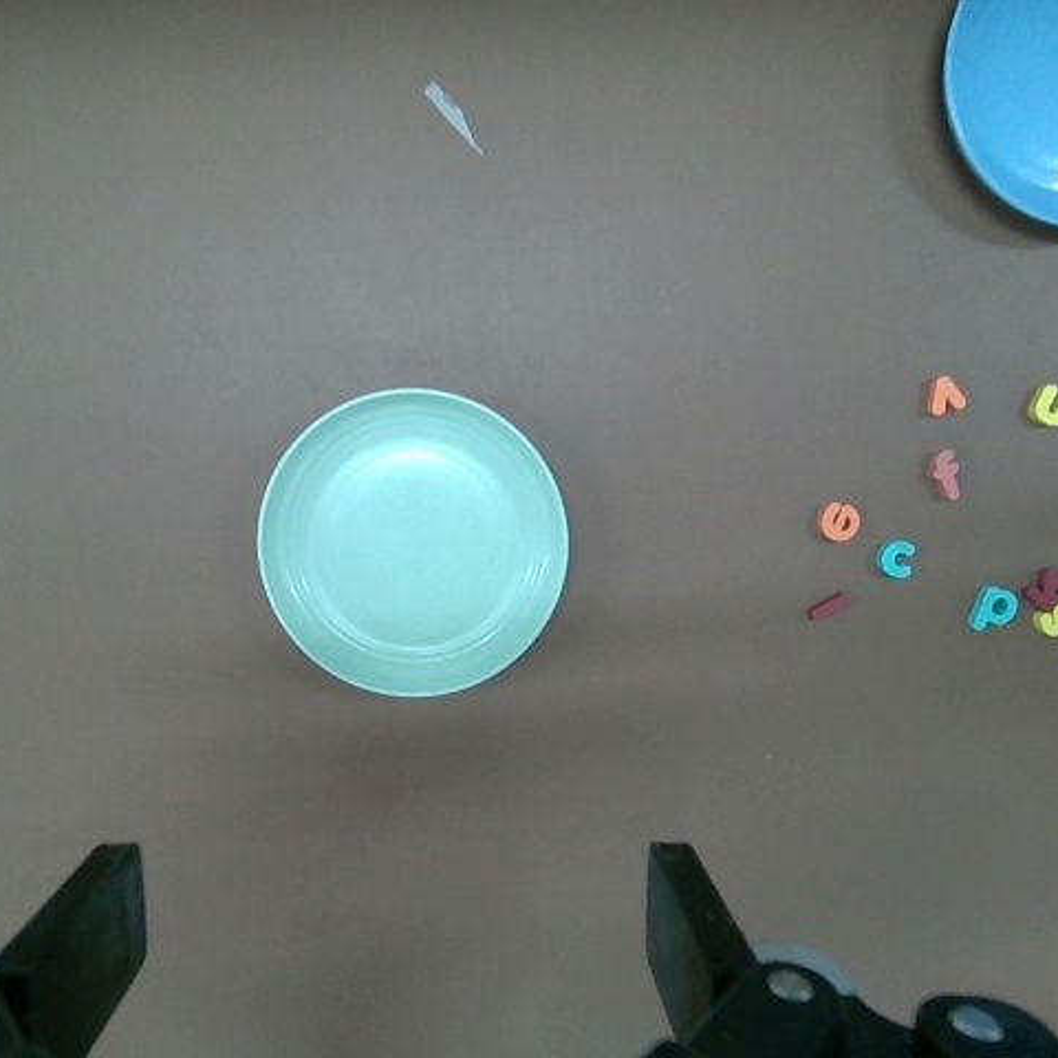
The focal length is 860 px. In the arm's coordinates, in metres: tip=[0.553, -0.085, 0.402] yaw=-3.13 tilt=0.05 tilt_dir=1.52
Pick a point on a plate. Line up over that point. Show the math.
Plate: pixel (413, 523)
Spot straight below the gripper: (438, 551)
Gap right in the picture: about -0.016 m
Gap up in the picture: about 0.018 m
Picture right, in the arm's axes = (cos(yaw), sin(yaw)) = (cos(-3.13), sin(-3.13)) = (-1.000, -0.012)
Picture up, in the arm's axes = (-sin(yaw), cos(yaw)) = (0.012, -1.000)
Move = gap right * picture right + gap up * picture up = -0.016 * (-1.000, -0.012) + 0.018 * (0.012, -1.000) = (0.016, -0.018) m
New position = tip + move = (0.553, -0.085) + (0.016, -0.018) = (0.569, -0.103) m
Length of the move = sqrt(0.016^2 + (-0.018)^2) = 0.024 m
Lined up already (within 0.02 m)? 0.024 >= 0.02, so no
